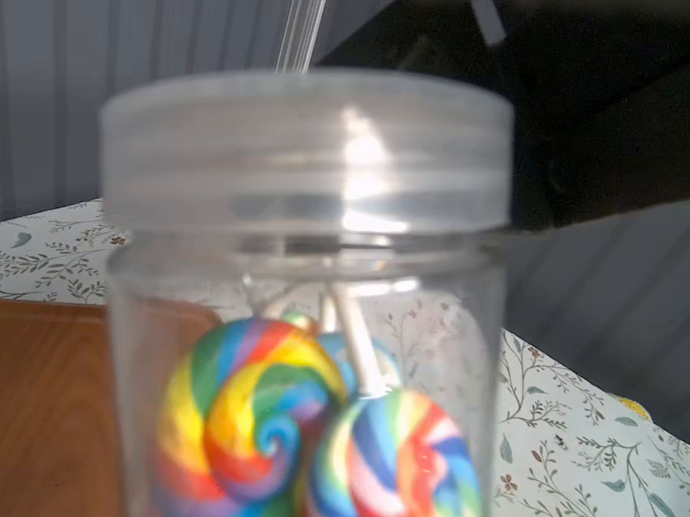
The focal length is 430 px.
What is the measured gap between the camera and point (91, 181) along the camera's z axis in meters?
0.503

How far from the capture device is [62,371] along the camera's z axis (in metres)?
0.317

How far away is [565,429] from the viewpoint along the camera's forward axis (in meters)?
0.485

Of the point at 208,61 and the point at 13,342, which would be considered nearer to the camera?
the point at 13,342

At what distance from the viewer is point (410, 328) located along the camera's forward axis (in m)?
0.063

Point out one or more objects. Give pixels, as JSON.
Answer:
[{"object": "clear plastic jar", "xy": [303, 269]}, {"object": "clear screw lid", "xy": [306, 150]}]

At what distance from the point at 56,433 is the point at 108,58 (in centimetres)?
36.6

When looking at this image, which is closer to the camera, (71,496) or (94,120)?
(71,496)

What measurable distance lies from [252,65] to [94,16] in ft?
0.860

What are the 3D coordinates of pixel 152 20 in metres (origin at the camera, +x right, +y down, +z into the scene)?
(-0.221, -0.255, 0.471)

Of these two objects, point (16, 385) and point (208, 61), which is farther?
point (208, 61)

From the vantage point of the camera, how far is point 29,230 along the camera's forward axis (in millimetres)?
425

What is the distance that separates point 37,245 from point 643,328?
69.9 cm

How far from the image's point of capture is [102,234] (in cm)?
46.1

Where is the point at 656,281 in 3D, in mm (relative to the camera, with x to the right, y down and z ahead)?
(360, 25, 551)

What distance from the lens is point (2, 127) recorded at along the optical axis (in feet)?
1.279

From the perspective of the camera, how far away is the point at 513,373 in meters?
0.529

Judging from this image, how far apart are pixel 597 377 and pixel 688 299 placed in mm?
139
